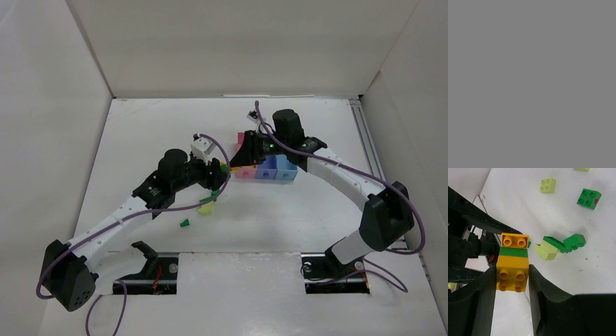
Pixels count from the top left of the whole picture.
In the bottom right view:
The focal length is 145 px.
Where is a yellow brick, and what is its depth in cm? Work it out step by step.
Location: (512, 272)
Endpoints: (511, 290), (513, 256)
Size in pixels = √((513 − 511)² + (290 − 256)²) = 34 px
Physical size ≈ 3.4 cm
Distance = focal length × physical size ÷ size in pixels = 145 × 3.4 ÷ 34 = 14.5 cm
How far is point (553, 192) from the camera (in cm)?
36.1
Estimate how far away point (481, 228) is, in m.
0.20
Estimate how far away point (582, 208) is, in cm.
30.4
